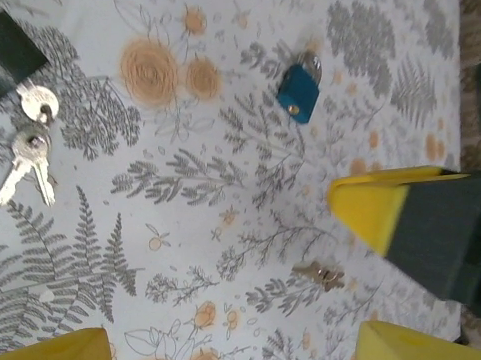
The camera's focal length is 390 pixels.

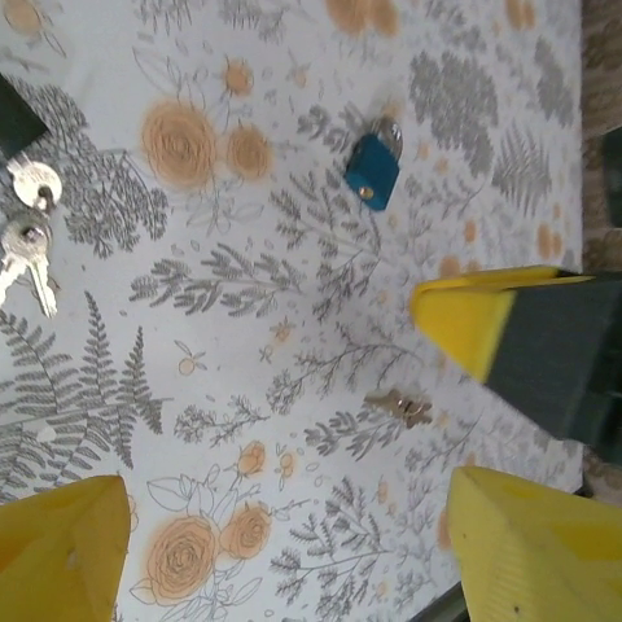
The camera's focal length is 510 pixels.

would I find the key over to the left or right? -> left
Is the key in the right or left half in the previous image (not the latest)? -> left
